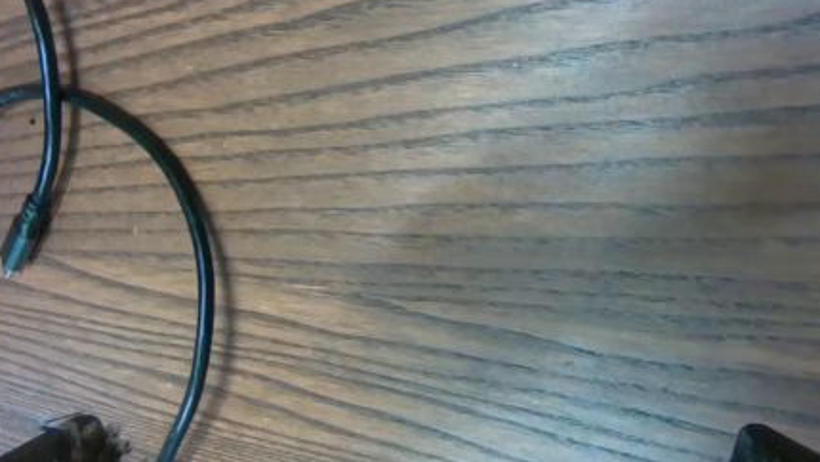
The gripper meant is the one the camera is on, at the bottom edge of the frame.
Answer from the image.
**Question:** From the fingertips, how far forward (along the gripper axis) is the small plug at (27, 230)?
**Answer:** 12 centimetres

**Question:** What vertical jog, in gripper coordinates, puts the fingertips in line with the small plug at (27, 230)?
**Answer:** Down by 2 centimetres

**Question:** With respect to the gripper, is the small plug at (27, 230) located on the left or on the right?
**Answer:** Left

